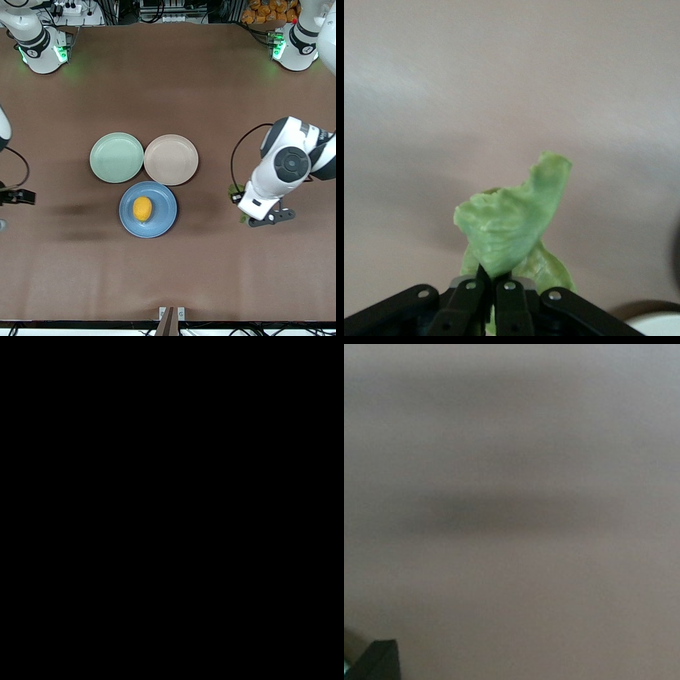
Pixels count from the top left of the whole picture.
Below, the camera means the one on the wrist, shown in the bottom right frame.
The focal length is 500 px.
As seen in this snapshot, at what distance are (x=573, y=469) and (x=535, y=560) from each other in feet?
0.26

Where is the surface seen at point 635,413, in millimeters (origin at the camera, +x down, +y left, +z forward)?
(-71, -88, 346)

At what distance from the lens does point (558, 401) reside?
0.35 metres

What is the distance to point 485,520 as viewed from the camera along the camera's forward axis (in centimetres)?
38.9

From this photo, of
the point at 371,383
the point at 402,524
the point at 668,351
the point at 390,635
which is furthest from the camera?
the point at 390,635

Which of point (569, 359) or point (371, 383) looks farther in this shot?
point (371, 383)

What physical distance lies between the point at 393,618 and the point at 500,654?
0.09m

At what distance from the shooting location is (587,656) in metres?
0.41

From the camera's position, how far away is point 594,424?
35.4 centimetres

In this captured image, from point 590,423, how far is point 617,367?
0.144 feet

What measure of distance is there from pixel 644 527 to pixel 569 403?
108 mm

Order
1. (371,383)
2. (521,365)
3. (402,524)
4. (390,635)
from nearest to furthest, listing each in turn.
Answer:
1. (521,365)
2. (371,383)
3. (402,524)
4. (390,635)

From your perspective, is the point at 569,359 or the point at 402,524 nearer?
the point at 569,359

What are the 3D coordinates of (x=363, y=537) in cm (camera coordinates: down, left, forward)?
(1.8, 11.3, 41.1)

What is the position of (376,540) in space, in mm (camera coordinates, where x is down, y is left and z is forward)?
(21, 103, 409)

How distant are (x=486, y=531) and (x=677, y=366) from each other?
0.19 m

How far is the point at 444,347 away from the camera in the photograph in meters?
0.36

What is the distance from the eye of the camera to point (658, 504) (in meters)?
0.36

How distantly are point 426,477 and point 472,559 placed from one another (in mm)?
72

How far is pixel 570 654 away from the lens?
0.41m

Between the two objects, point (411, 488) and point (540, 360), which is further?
point (411, 488)

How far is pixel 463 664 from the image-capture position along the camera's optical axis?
429 mm

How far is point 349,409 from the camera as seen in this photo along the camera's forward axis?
0.38 m
